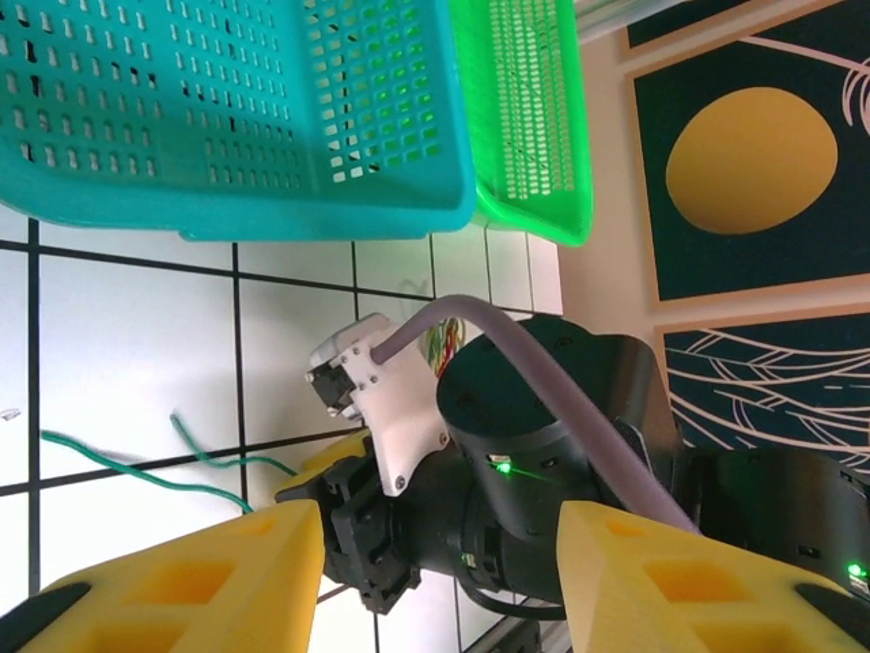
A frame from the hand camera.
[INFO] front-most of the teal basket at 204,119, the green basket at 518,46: The teal basket.
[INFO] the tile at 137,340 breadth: 92 millimeters.
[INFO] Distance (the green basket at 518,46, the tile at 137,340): 501 millimeters.
